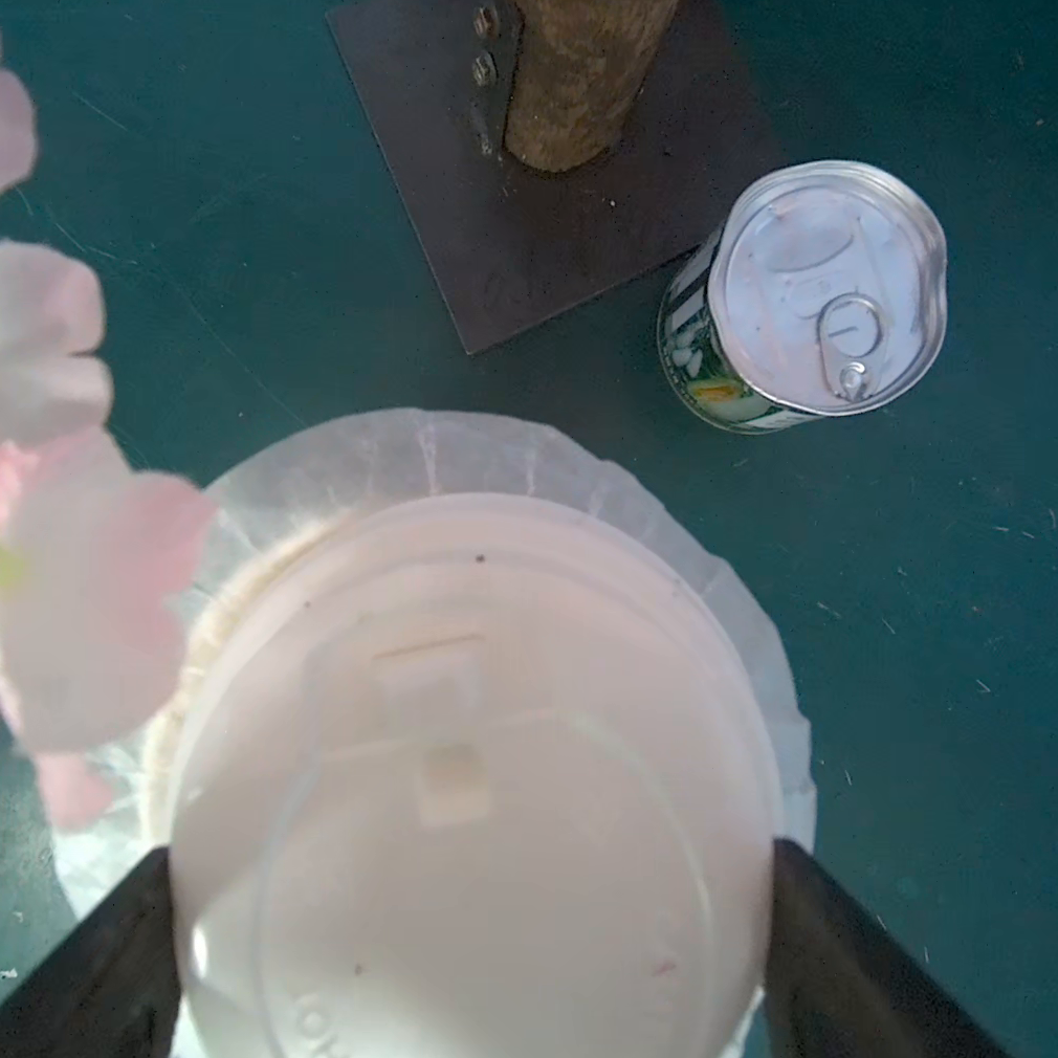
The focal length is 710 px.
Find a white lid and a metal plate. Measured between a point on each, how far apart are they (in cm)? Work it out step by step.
White lid: pixel (479, 806), depth ~ 8.6 cm
Metal plate: pixel (528, 238), depth ~ 28.3 cm
Difference in the image plane ~ 13.8 cm
Depth difference = 28.3 - 8.6 = 19.7 cm
Total distance = sqrt(difference in the image plane**2 + depth difference**2) = sqrt(13.8**2 + 19.7**2) = 24.1 cm
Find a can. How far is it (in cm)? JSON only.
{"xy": [800, 316], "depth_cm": 22.3}
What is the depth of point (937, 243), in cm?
21.9
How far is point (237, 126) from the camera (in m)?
0.287
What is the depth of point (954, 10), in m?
0.286
